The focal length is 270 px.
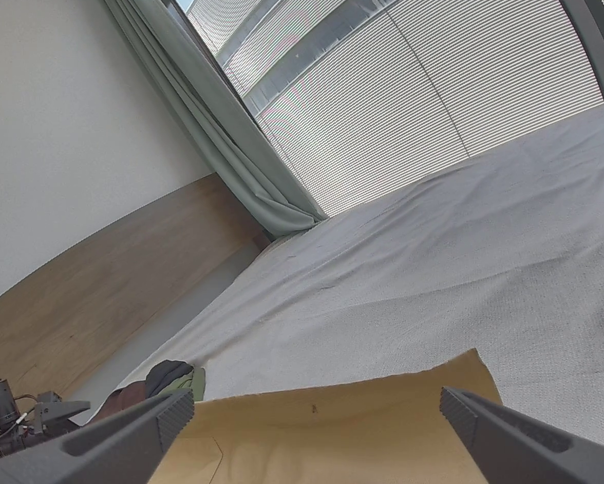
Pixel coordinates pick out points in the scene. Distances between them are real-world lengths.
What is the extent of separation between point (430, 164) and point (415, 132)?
0.444ft

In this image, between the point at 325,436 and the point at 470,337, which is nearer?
the point at 325,436

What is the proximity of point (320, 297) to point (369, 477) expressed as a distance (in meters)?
0.364

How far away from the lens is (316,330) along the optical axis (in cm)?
39.8

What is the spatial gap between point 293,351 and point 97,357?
0.781m

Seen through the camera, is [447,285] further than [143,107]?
No

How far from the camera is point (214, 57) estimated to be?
1.159 m

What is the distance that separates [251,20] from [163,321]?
133.1 centimetres

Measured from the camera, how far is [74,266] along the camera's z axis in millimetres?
769

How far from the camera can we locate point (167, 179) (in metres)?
1.165

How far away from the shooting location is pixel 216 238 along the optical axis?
1204 millimetres

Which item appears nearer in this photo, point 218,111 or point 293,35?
point 293,35

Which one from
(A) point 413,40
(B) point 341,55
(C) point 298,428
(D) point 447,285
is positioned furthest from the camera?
(B) point 341,55

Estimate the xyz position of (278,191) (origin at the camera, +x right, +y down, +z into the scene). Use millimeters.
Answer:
(-110, -230, 1212)

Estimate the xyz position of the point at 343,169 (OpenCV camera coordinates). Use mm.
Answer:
(177, -313, 1125)

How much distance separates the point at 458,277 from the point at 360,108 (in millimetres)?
876

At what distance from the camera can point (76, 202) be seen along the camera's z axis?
0.854 meters

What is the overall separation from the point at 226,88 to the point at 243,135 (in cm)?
23.5

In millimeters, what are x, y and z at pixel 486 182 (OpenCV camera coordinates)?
(410, -137, 514)

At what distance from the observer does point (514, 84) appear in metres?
0.673

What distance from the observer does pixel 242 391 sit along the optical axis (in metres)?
0.356

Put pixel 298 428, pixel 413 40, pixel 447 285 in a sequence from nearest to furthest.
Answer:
pixel 298 428
pixel 447 285
pixel 413 40

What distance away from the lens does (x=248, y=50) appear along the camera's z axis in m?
1.075
